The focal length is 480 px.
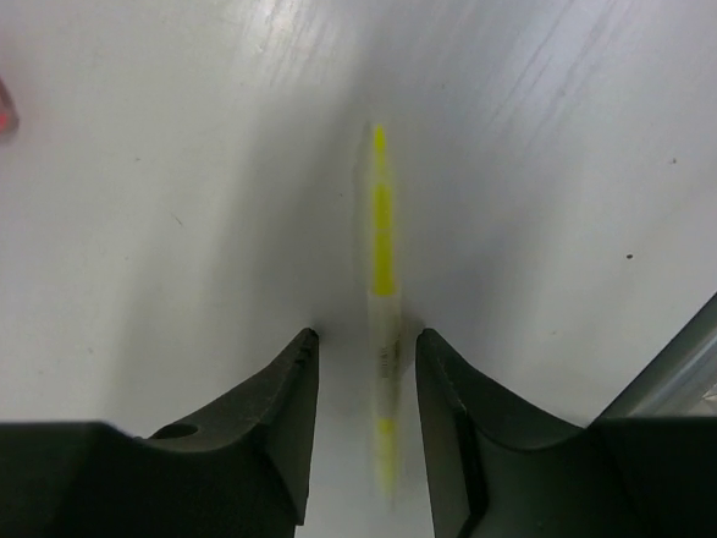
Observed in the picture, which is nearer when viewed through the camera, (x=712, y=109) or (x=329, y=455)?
(x=712, y=109)

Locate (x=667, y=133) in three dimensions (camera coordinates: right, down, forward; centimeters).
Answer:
(7.7, -3.4, 11.6)

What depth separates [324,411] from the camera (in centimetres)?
16.4

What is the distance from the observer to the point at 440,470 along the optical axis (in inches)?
3.91

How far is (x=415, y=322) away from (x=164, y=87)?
9.2cm

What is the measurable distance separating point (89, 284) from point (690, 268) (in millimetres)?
173

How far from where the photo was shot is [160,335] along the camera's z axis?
0.15m

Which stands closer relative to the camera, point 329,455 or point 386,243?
point 386,243

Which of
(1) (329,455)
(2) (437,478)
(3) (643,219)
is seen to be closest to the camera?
(2) (437,478)

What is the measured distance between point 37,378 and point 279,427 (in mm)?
119

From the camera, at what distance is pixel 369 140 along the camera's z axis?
0.12 m

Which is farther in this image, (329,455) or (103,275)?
(329,455)

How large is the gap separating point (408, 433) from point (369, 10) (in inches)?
5.20

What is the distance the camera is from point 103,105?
0.12m

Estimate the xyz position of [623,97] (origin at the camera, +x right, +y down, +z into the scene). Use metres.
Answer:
(0.063, -0.041, 0.112)

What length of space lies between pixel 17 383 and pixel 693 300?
0.21 m

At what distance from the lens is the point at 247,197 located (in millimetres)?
126

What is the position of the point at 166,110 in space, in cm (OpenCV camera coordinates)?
(-4.6, -3.8, 11.6)

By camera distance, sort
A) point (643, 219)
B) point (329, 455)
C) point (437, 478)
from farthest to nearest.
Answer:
point (329, 455), point (643, 219), point (437, 478)

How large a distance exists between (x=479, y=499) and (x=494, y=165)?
8.2 cm

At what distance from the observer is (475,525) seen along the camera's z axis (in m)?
0.07

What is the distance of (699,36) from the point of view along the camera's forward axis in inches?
4.13

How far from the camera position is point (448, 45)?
10.7 centimetres
